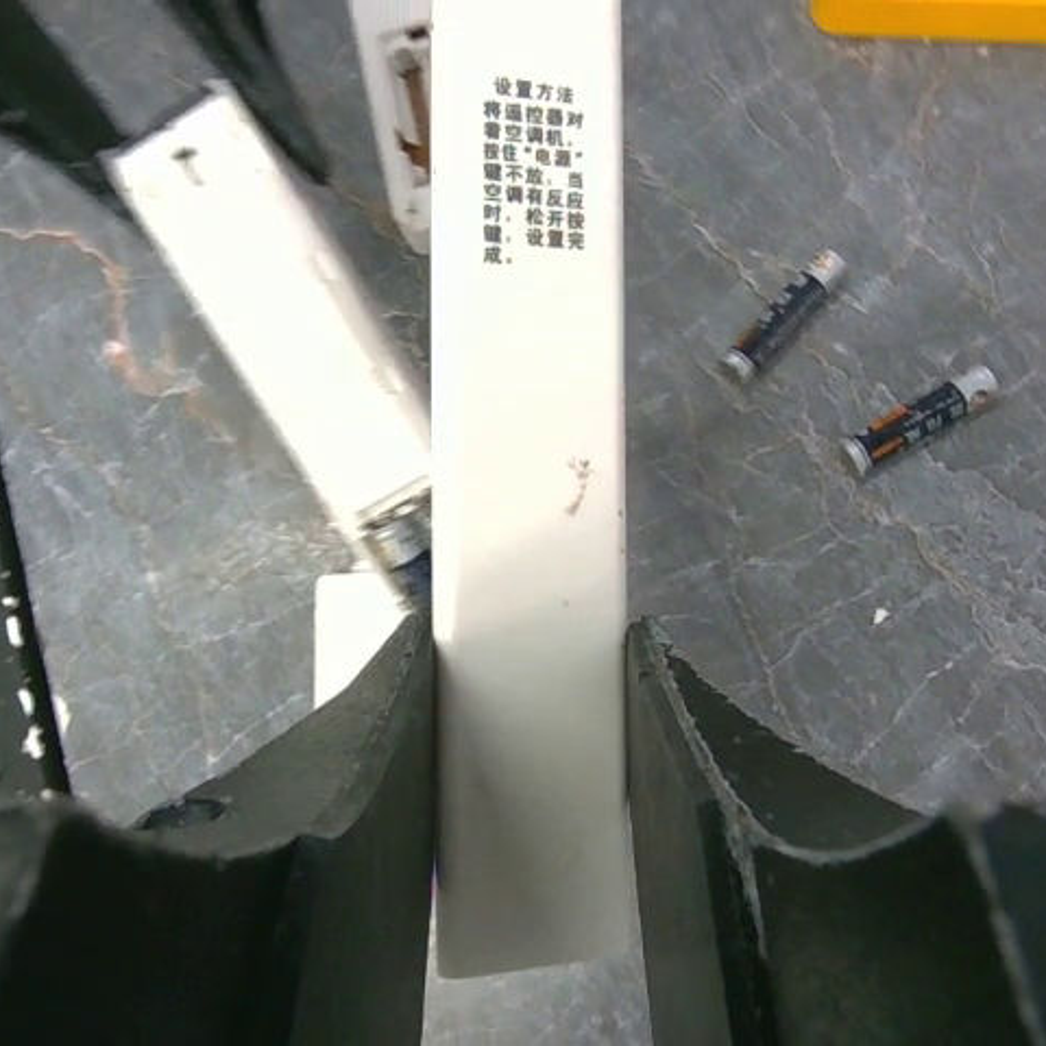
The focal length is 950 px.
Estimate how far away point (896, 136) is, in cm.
26.2
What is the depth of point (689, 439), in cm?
25.5
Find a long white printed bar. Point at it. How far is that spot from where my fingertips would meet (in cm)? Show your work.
Where the fingertips would meet: pixel (536, 632), depth ≈ 15.0 cm
Long white printed bar: pixel (534, 898), depth ≈ 13.0 cm
Forward = object depth - fingertip depth = 13.0 - 15.0 = -2.0 cm
Right of the fingertips ≈ 0.0 cm
Down from the fingertips ≈ 3.5 cm
Straight-line distance = √(forward² + right² + down²) = √((-2.0)² + 0.0² + 3.5²) = 4.0 cm
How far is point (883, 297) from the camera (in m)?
0.25
